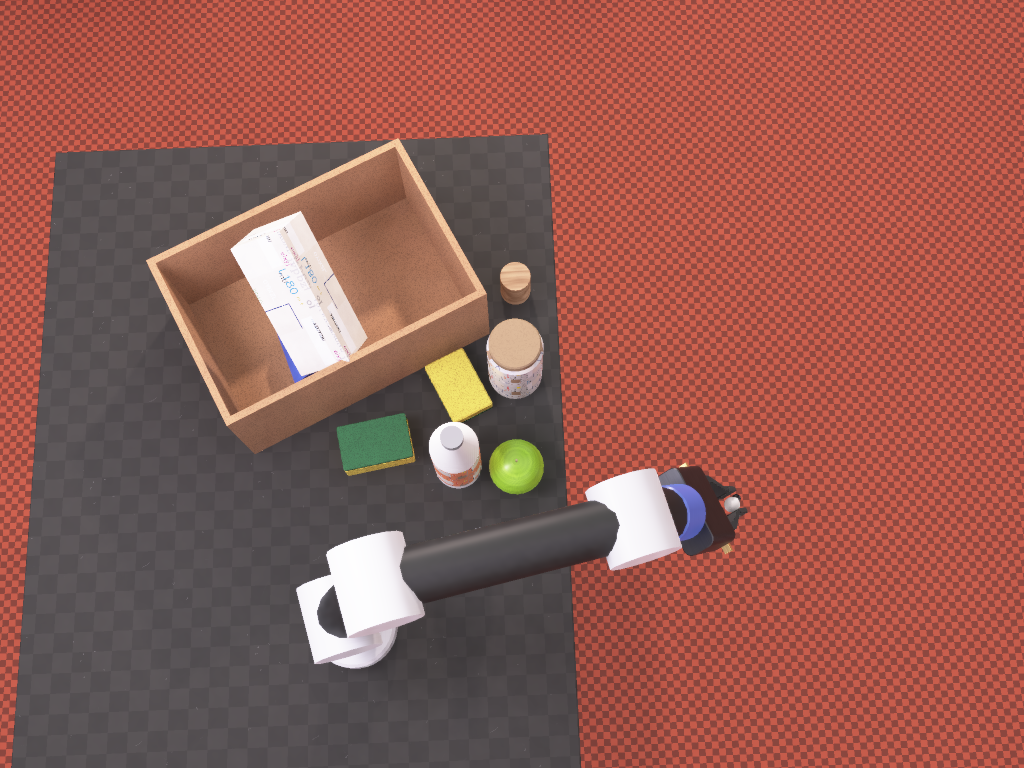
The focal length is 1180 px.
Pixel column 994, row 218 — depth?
~2.71 m
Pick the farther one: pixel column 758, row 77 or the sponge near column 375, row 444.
pixel column 758, row 77
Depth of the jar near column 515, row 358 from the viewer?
~1.57 m
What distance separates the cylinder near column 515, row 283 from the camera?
~1.69 m
